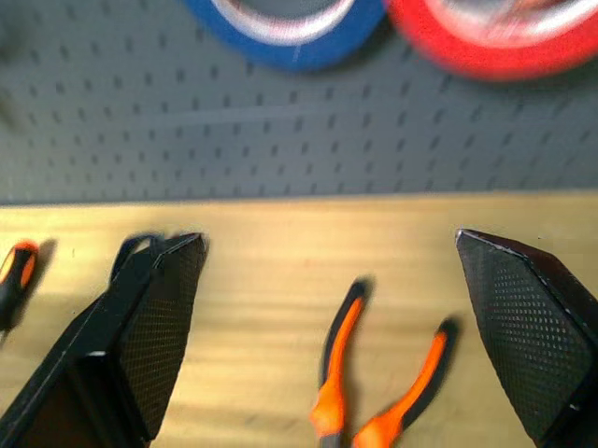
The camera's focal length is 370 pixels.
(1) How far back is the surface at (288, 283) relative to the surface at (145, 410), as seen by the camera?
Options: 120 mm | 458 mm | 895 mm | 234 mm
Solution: 234 mm
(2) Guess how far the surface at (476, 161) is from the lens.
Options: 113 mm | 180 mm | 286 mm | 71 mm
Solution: 286 mm
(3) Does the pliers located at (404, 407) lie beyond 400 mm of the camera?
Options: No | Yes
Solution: No
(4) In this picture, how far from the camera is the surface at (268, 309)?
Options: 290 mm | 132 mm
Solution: 290 mm
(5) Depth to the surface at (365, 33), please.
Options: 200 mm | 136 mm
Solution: 200 mm
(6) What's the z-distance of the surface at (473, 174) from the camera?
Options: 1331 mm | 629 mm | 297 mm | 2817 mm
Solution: 297 mm
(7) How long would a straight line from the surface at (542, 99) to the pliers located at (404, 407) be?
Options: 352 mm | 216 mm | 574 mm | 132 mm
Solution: 216 mm
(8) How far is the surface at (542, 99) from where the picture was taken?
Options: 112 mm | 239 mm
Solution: 239 mm
